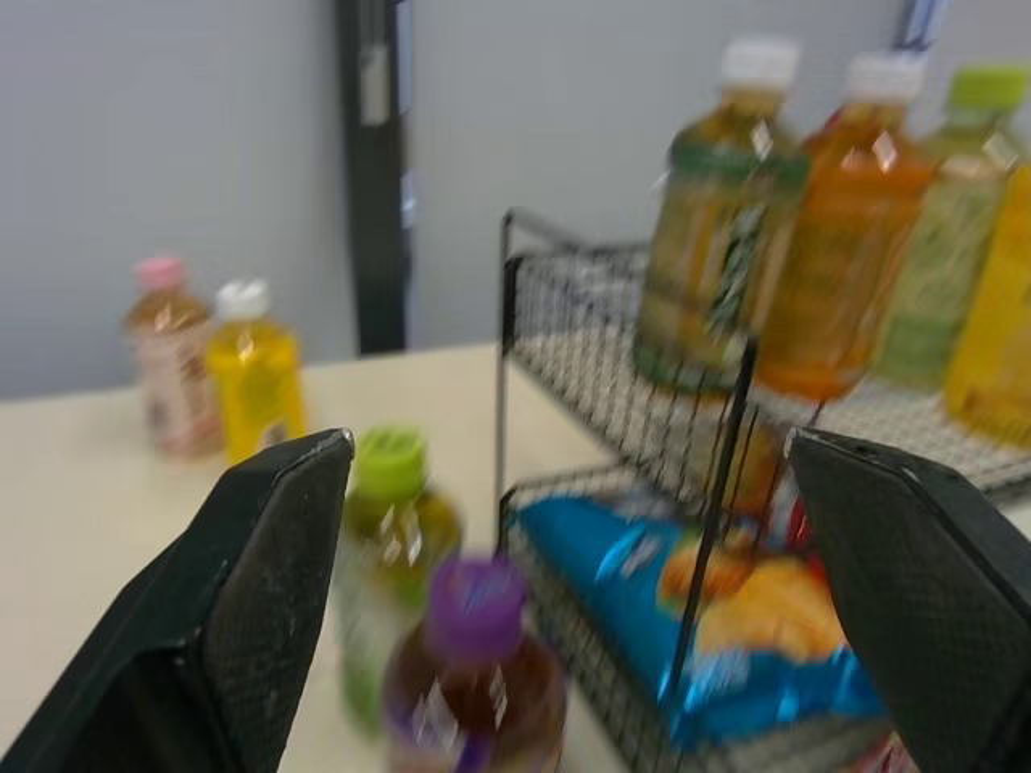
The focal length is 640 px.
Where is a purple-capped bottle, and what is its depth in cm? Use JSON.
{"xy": [474, 691], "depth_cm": 19.1}
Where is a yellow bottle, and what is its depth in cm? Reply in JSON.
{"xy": [252, 353], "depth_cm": 41.7}
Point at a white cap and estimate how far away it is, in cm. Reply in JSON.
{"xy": [757, 63], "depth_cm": 24.6}
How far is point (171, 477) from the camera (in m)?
0.480
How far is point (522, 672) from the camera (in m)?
0.201
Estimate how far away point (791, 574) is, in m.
0.310
